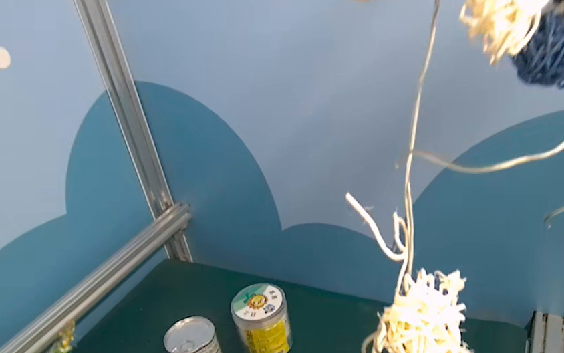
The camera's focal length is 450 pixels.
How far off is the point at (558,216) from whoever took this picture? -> 58.0 centimeters
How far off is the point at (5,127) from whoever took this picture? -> 68.8 centimeters
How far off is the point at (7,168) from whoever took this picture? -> 69.2 centimeters
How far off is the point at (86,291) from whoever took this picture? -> 75.9 centimeters
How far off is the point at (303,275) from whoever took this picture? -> 84.9 centimeters
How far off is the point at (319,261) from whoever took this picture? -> 81.6 centimeters
